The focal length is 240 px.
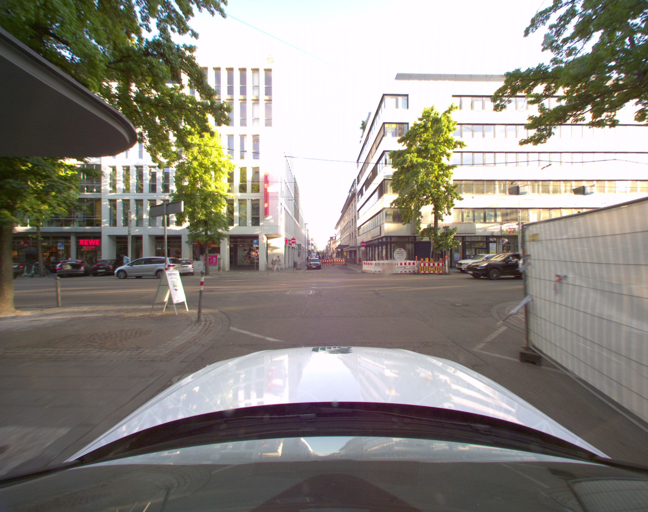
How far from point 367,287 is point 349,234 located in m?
46.7

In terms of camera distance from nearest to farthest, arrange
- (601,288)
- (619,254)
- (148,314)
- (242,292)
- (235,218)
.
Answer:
(619,254) → (601,288) → (148,314) → (242,292) → (235,218)

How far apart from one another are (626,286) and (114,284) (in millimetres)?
19932

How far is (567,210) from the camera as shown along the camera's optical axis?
89.9ft

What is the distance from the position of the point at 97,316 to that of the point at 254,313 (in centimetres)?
398

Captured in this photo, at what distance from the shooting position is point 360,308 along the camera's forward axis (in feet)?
23.5

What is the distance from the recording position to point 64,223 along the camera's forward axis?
24.9 metres

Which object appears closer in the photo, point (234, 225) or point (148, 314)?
point (148, 314)

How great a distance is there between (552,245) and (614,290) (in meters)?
0.96

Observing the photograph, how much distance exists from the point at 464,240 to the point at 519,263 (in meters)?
26.0

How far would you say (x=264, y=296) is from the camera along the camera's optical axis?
9.50m

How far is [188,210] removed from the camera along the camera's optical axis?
19176 millimetres

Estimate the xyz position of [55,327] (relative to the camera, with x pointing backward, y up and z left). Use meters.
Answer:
(-5.35, -1.58, 6.02)

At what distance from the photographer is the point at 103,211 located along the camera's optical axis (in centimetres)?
2483

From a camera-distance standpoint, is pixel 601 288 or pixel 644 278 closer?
pixel 644 278

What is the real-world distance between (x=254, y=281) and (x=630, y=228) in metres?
16.3

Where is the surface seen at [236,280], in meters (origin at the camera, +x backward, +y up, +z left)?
(-17.05, -1.79, 6.49)

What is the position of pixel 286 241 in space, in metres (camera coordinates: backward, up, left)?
(-30.60, 1.63, 5.34)

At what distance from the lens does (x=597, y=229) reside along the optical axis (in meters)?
2.33

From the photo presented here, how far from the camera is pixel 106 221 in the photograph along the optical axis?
24.9m

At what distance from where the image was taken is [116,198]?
81.8ft

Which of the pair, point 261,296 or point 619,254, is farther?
point 261,296

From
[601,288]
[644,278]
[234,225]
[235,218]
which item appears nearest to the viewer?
[644,278]
